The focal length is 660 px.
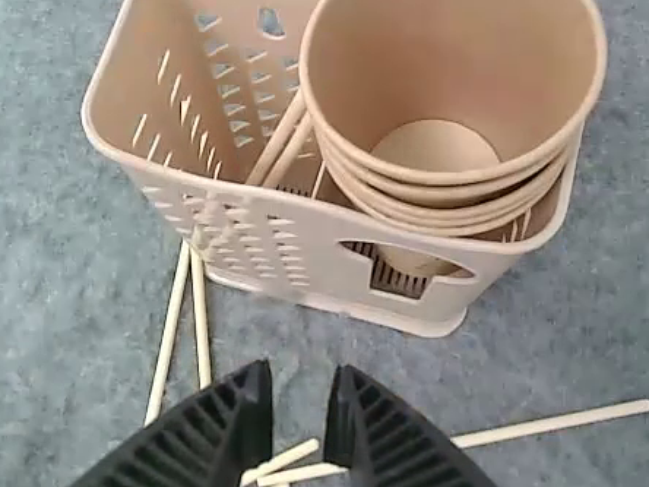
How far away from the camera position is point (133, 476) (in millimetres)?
96

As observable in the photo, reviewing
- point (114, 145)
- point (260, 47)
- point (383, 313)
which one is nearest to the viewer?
point (114, 145)

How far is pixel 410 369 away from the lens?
331mm

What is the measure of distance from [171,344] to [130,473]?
25.2cm

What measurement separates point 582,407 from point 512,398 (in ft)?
0.11

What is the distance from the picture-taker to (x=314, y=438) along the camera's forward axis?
0.33 m

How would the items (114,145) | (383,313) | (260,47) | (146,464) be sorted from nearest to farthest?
(146,464)
(114,145)
(260,47)
(383,313)

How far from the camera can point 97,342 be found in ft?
1.14

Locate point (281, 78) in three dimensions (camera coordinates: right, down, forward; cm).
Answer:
(-1.8, -6.8, 27.5)

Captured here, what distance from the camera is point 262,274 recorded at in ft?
0.99

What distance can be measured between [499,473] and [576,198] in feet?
0.47

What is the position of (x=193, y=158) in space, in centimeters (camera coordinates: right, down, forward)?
(-5.8, -3.8, 29.6)

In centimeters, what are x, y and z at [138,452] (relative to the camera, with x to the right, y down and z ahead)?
(-2.8, 3.2, 9.9)

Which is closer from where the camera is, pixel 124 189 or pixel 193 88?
pixel 193 88

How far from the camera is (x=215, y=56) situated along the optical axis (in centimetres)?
26.6

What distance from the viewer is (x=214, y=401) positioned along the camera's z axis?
0.12 metres

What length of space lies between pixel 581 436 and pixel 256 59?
0.753 feet

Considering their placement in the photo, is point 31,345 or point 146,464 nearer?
point 146,464

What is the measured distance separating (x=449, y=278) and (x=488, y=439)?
120 millimetres

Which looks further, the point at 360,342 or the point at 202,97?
the point at 360,342

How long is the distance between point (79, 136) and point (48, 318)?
0.11m

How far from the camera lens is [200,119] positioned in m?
0.29

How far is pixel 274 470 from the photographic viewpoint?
0.32 meters
